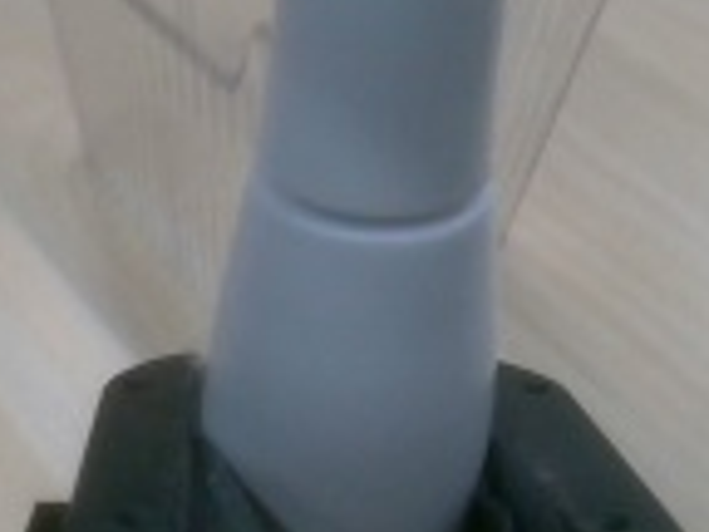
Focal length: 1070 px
I need to know: is the surface at (529, 455) nearer the camera than the surface at (593, 66) is? Answer yes or no. Answer: yes
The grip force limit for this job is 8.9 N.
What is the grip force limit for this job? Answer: The grip force limit is 8.9 N.
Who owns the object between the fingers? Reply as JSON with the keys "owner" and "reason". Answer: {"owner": null, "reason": "The photo does not show who owns the object, so I can't tell."}
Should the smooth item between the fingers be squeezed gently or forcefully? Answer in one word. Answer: Gently
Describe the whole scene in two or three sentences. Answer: A smooth, pale grey object that narrows toward the top stands between two dark gripper fingers, with a curved seam running across it. Behind it are light surfaces with a wood-grain pattern and a few thin dark lines. The picture is somewhat blurry.
